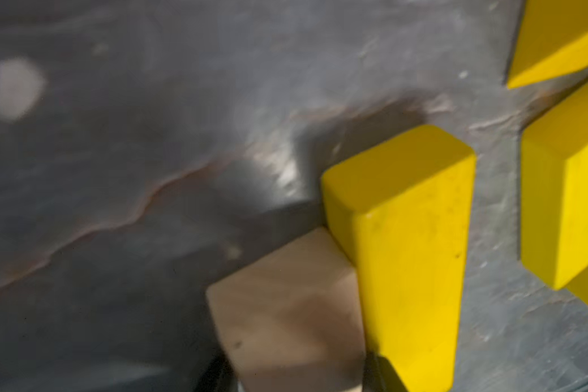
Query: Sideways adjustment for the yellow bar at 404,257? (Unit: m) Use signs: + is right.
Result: +0.023
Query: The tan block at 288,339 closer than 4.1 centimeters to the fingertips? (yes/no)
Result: yes
